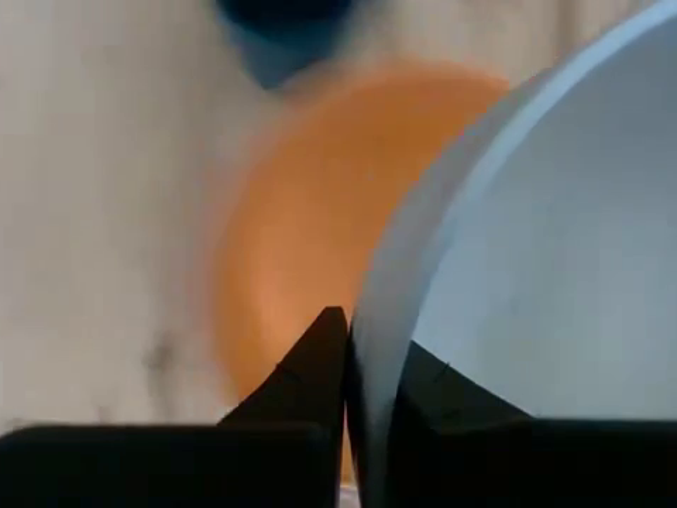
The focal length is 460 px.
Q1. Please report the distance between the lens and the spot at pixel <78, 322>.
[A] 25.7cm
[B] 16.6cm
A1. A

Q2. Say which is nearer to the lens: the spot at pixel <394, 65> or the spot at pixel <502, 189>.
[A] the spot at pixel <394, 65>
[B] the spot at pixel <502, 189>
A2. B

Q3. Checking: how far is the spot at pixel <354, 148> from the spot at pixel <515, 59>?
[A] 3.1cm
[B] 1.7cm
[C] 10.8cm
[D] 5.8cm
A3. C

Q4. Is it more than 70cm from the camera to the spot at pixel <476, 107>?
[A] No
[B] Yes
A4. A

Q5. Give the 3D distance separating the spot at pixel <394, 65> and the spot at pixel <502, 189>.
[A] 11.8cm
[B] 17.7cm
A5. B

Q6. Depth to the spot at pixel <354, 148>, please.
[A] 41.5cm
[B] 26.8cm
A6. B

